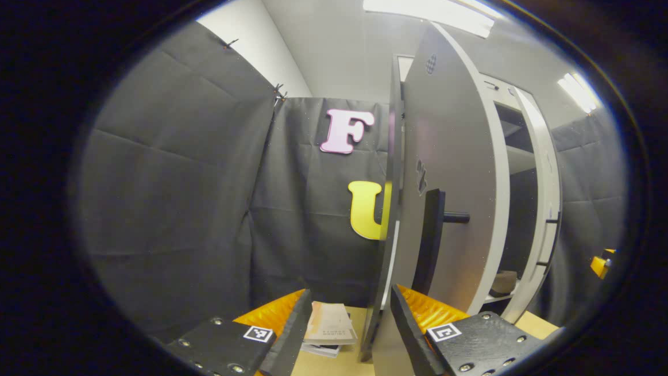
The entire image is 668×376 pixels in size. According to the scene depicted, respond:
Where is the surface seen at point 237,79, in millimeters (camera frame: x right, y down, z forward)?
(-536, -678, 730)

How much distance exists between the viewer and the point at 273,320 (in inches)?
3.26

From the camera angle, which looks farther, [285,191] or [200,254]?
[285,191]

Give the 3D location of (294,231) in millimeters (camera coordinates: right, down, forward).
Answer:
(-209, 253, 916)

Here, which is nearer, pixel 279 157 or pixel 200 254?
pixel 200 254

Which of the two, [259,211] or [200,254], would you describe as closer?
[200,254]

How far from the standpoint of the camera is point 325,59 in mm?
1779

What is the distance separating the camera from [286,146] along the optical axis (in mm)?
1048

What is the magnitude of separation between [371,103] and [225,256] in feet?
4.470

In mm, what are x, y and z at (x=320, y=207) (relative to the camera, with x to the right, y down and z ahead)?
(-71, 118, 961)

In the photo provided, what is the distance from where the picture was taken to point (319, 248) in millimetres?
903

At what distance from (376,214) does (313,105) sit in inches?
36.32

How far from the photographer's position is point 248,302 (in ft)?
2.389

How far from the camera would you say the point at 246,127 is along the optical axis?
86.7cm

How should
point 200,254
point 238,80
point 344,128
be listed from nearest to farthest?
point 200,254
point 238,80
point 344,128

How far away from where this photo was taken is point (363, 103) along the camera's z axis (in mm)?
1170

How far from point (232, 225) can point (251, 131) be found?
22.59 inches

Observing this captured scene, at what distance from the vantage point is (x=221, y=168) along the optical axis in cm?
71.8

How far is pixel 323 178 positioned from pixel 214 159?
0.578 metres

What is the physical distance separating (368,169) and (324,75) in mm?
2006

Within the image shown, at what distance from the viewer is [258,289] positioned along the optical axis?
2.661ft

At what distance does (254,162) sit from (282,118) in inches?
16.16

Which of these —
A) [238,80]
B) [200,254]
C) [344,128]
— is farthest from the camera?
[344,128]
